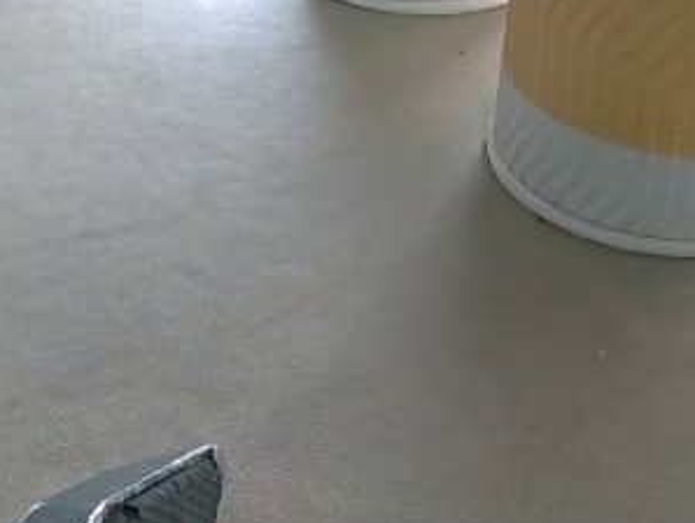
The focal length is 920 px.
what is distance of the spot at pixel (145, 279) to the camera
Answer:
16.6 cm
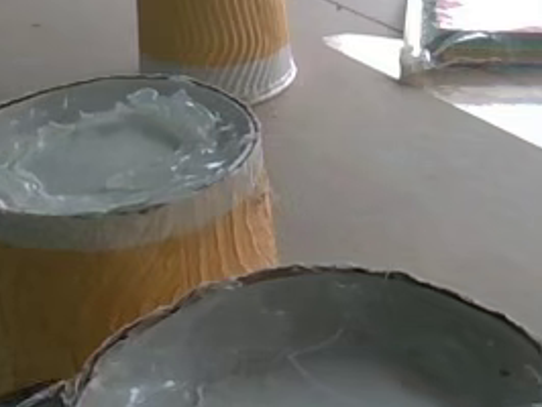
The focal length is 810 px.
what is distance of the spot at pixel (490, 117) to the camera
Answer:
32.7 cm
